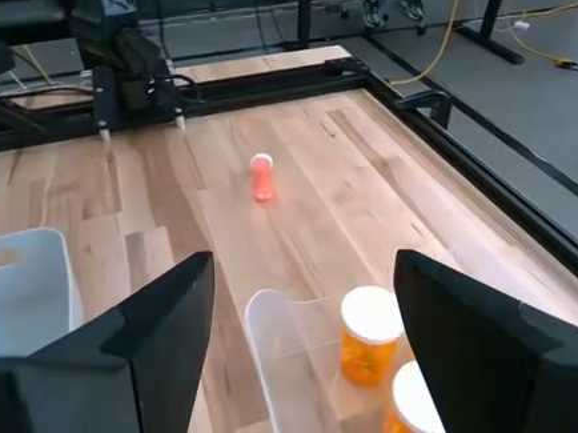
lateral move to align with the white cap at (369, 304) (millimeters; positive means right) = +59
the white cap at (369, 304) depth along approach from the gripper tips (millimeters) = 165
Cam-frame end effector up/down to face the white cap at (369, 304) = down
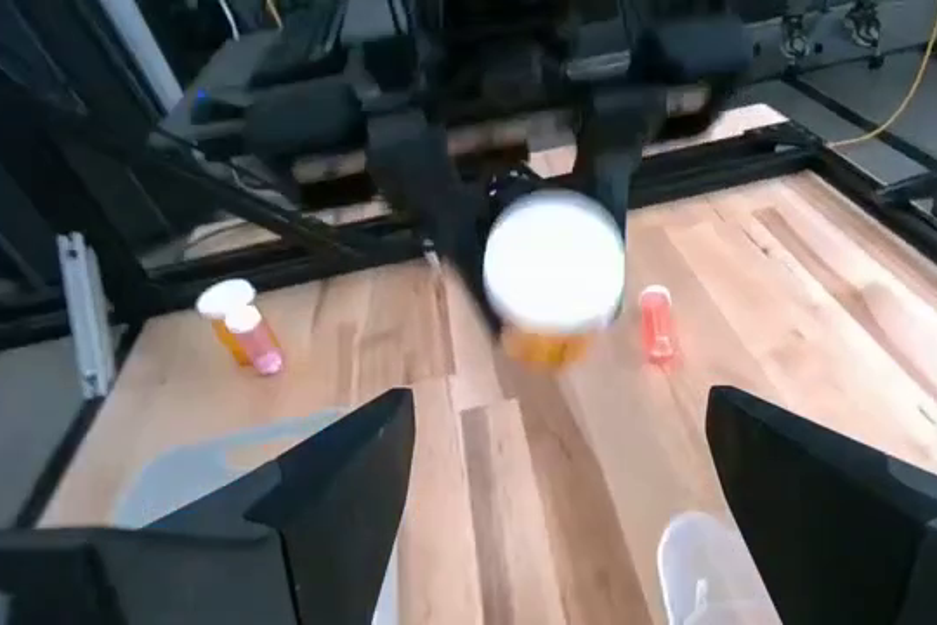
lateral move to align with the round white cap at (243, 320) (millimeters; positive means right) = -231
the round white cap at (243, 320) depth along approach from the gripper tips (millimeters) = 324
